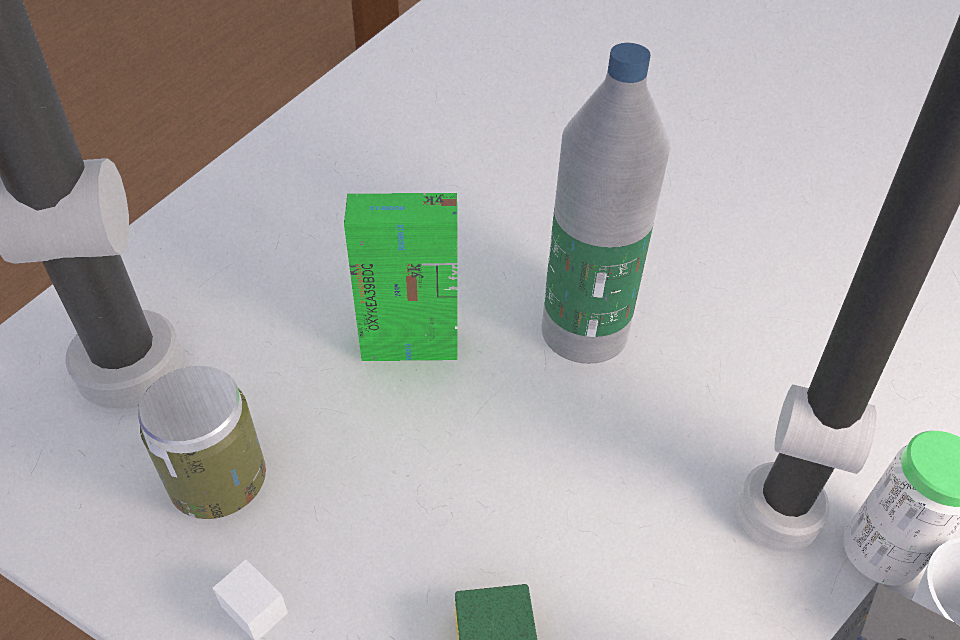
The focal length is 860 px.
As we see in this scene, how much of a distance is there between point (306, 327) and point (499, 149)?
0.361 meters

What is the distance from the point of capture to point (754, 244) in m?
0.962

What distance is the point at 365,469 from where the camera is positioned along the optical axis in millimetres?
755

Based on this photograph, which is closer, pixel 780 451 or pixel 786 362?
pixel 780 451

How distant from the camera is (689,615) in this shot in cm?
67.1

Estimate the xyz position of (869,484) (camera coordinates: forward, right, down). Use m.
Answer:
(0.754, 0.342, 0.144)

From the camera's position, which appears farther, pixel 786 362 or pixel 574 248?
pixel 786 362

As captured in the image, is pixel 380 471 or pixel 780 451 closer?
pixel 780 451

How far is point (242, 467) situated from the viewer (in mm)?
690

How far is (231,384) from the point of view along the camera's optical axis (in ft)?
2.212

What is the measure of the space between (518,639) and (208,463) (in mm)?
267

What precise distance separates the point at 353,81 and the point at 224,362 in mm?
501

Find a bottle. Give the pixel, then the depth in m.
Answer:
[604, 212], 0.699 m

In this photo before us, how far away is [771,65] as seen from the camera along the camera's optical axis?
1.215 meters

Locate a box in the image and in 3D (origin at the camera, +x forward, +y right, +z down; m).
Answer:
[404, 274], at (0.750, -0.066, -0.040)

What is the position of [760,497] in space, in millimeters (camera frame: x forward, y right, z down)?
(703, 230, 145)

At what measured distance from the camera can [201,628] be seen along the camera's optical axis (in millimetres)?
657

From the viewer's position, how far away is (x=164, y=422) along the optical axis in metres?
0.649

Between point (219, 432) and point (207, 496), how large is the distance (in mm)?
72
